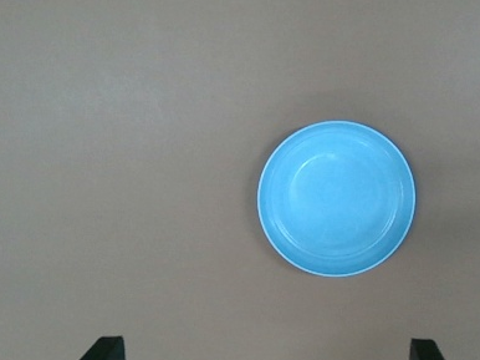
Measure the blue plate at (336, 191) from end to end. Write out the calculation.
Real size ≈ 19.9 cm
Endpoints: (258, 198), (414, 198)
Size in pixels = 414 - 258 = 156 px
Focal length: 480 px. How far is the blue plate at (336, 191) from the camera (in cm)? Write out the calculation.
Distance = focal length × real size / size in pixels = 480 × 19.9 / 156 = 61.2 cm
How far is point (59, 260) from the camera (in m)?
0.640
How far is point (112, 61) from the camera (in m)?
0.608
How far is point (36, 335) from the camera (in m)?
0.653
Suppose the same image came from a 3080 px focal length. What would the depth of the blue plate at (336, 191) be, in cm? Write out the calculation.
Distance = focal length × real size / size in pixels = 3080 × 19.9 / 156 = 392.9 cm
